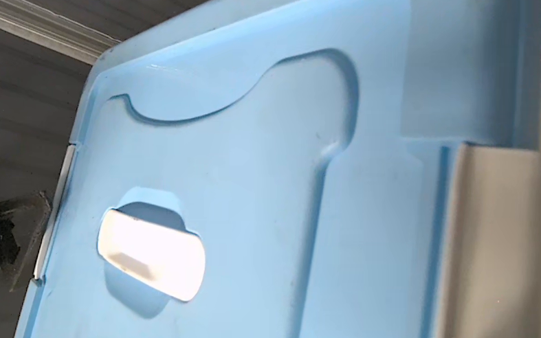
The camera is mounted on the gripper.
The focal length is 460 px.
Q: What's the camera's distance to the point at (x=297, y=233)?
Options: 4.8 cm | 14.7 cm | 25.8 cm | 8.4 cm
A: 14.7 cm
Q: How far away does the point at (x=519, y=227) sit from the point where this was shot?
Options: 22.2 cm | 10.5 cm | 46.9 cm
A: 10.5 cm
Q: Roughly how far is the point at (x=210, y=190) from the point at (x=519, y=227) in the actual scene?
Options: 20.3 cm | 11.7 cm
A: 11.7 cm
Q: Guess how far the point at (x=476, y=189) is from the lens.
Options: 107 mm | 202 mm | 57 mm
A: 107 mm
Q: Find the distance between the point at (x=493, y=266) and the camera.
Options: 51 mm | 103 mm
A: 103 mm
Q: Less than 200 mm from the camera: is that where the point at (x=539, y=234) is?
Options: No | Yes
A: Yes
